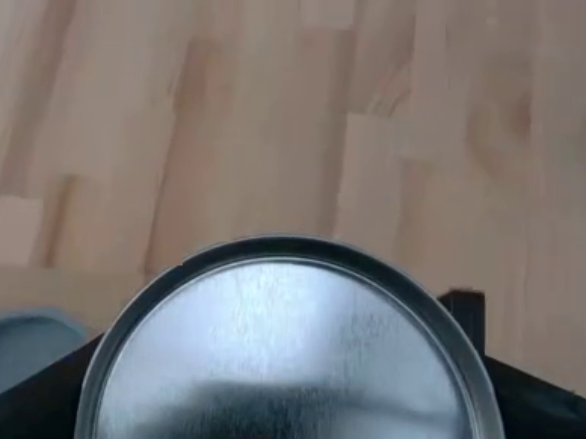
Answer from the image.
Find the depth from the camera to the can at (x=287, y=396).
The distance between the lens and the can at (x=287, y=396) is 8.1 centimetres.

